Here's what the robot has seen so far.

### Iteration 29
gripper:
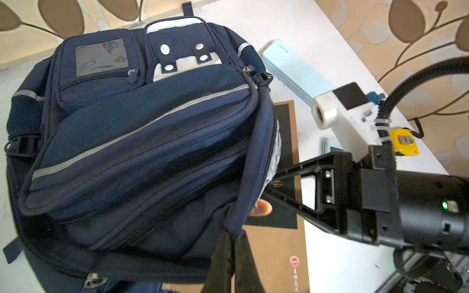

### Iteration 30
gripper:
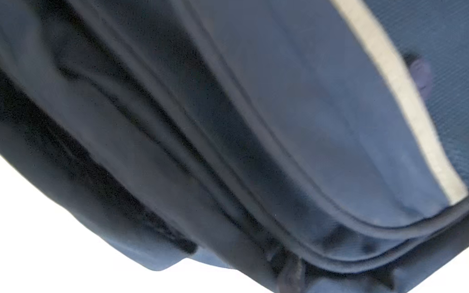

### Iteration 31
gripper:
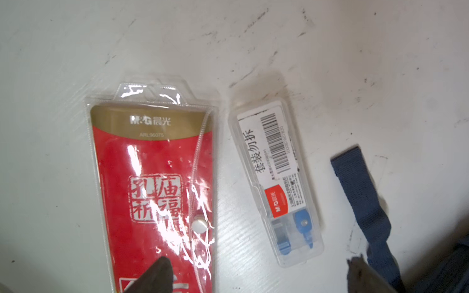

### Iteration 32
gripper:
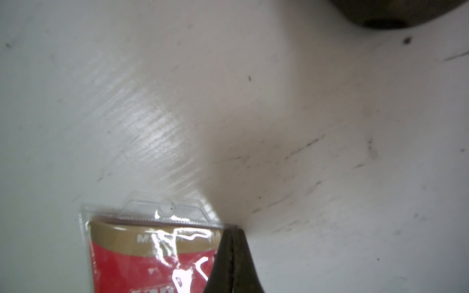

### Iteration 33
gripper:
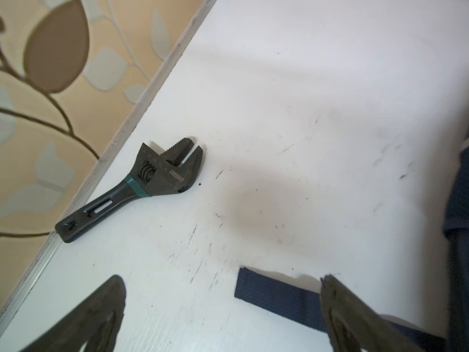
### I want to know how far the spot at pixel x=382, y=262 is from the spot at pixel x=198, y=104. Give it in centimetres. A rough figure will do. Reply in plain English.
Estimated: 26 cm.

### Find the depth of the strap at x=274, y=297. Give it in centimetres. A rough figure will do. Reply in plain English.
Roughly 18 cm from the viewpoint.

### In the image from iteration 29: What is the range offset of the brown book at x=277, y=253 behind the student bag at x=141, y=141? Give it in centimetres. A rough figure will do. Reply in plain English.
Around 3 cm, I think.

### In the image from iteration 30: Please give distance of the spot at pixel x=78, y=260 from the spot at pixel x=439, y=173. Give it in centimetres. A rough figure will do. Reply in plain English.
About 20 cm.

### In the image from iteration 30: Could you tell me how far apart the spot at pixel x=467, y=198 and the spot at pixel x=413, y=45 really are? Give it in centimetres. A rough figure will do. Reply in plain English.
The distance is about 6 cm.

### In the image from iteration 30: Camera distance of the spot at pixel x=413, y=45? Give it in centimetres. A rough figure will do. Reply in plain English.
The depth is 10 cm.

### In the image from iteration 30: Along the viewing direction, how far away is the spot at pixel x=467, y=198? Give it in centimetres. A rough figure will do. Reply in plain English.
Somewhere near 10 cm.

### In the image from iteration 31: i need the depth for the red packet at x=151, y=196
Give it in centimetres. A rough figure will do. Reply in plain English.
16 cm or so.

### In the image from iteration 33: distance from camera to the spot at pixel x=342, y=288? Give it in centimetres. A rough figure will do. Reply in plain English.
I'd say 8 cm.

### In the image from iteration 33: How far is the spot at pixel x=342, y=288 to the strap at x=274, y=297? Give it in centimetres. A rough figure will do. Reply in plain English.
I get 11 cm.

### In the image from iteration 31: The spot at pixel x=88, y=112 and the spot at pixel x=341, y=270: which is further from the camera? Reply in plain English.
I'd go with the spot at pixel x=341, y=270.

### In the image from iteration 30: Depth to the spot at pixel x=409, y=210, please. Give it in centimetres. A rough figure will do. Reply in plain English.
The spot at pixel x=409, y=210 sits about 11 cm away.

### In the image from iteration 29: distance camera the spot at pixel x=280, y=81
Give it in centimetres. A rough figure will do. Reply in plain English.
Depth: 39 cm.

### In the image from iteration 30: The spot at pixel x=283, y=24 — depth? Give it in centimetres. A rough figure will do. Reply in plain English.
It's roughly 9 cm from the lens.

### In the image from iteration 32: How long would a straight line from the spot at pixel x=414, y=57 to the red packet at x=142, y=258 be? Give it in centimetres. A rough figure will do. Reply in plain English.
It comes to 17 cm.

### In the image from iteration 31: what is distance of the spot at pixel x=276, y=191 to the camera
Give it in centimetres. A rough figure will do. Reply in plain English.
Somewhere near 15 cm.

